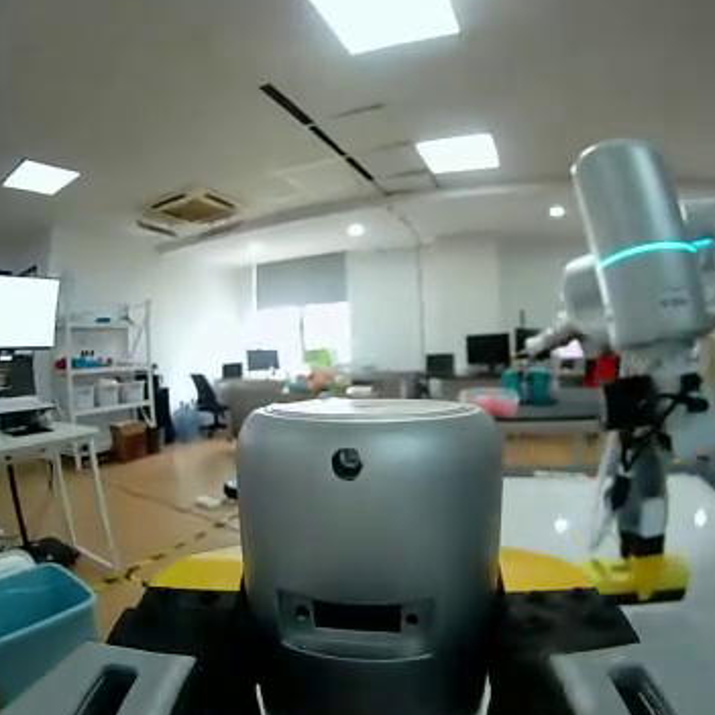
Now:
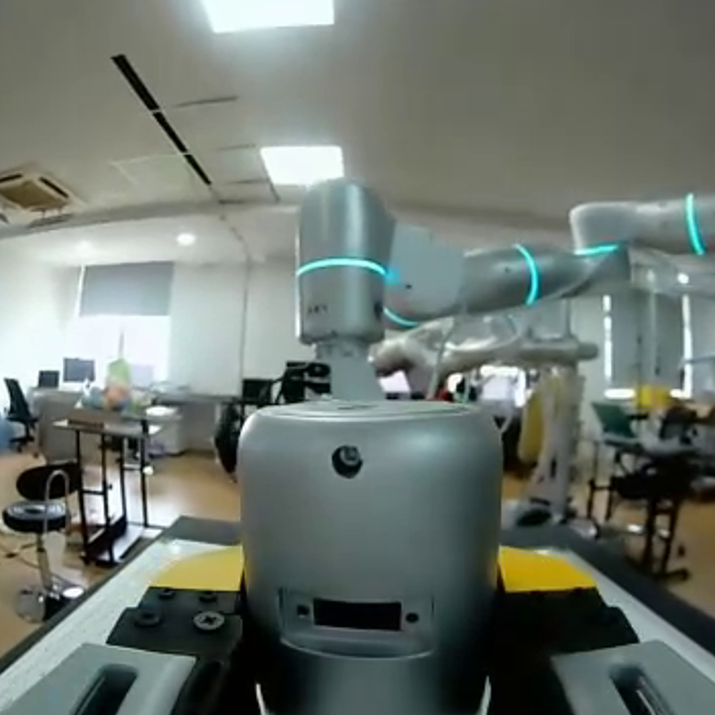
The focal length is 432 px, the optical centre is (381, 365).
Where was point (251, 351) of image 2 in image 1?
[431, 328]
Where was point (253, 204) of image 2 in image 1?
[417, 193]
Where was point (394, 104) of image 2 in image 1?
[530, 91]
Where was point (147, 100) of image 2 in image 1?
[300, 117]
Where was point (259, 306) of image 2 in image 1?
[435, 285]
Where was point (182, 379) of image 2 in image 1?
[366, 360]
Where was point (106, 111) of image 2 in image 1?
[262, 131]
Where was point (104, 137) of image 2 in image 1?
[264, 153]
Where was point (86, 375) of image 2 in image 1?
[270, 364]
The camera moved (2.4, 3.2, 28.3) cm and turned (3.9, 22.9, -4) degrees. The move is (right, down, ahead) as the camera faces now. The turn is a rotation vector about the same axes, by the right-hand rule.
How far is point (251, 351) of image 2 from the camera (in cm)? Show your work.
In image 1: (431, 328)
Lens distortion: small
Without the rotation = (431, 328) rotated by (-3.9, -22.9, 4) degrees = (256, 355)
Parallax in x = 256 - 251 = 5 px, too small to triangulate
Depth by eye ~ 465.4 cm
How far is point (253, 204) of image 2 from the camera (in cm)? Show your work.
In image 1: (417, 193)
Lens distortion: too large to triangulate
Depth by eye ~ 368.8 cm
